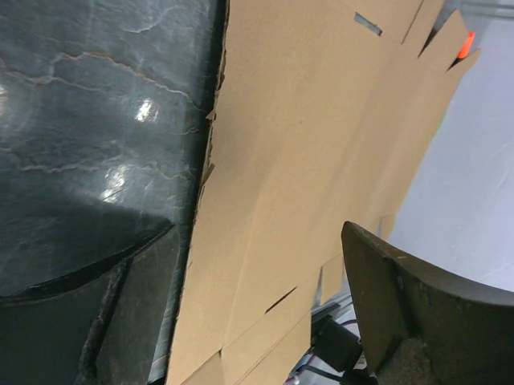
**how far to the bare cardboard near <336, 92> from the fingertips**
4.9 in

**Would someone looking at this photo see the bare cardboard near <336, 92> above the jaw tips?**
yes

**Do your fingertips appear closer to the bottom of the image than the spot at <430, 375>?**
no

